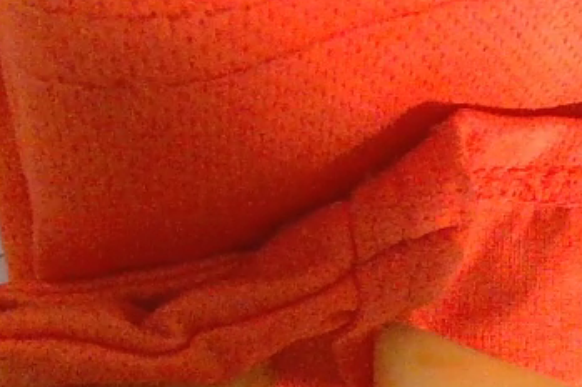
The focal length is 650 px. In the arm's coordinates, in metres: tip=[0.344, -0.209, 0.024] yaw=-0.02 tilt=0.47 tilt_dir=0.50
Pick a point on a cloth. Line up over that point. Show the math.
Cloth: pixel (486, 87)
Where the gripper would land: (320, 360)
Offset right in the image ≈ 0.018 m
Offset up in the image ≈ 0.040 m
Image right, in the arm's axes = (cos(yaw), sin(yaw)) = (cos(-0.02), sin(-0.02)) = (1.000, -0.020)
Image up, in the arm's axes = (-sin(yaw), cos(yaw)) = (0.020, 1.000)
Move = offset right * image right + offset up * image up = 0.018 * (1.000, -0.020) + 0.040 * (0.020, 1.000) = (0.019, 0.040) m
Target = tip + move = (0.344, -0.209) + (0.019, 0.040) = (0.363, -0.169) m
Distance to move = sqrt(0.019^2 + 0.040^2) = 0.044 m
Lined up already (within 0.02 m)? 0.044 >= 0.02, so no
